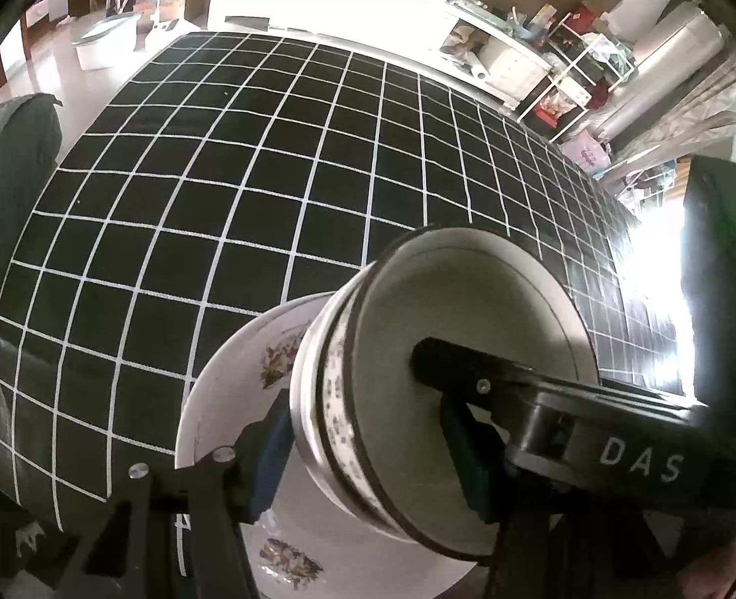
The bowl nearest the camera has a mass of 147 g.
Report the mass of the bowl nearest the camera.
The bowl nearest the camera has a mass of 147 g.
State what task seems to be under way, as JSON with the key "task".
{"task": "stacking or unstacking dishes with a gripper"}
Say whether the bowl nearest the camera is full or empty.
Empty
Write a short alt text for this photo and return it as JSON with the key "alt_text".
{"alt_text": "A black gripper holds pale bowls over a floral-patterned dish on a black surface with white grid lines."}
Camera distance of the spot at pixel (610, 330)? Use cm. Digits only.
28.1
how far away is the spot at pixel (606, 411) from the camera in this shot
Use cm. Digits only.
4.8
